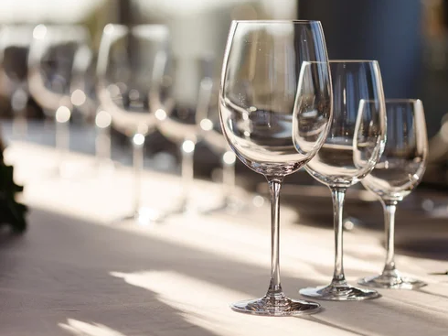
Q1. How long is the wine glass stem at (274, 236), as best you can tell, in cm?
A1. 9.5 centimeters.

Q2. To pick up the wine glass stem at (274, 236), how wide is it across, in cm?
A2. 0.7 centimeters.

Q3. Could a parallel gripper set to 15 centimeters close around the tall wine glass at (274, 117)? Yes or no?
A3. Yes.

Q4. In the real world which is larger: the stemware base ring at (276, 307) or the tall wine glass at (274, 117)?
A4. The tall wine glass.

Q5. longest dimension the clear glass rim at (276, 21)
Measure in cm.
A5. 6.9 centimeters.

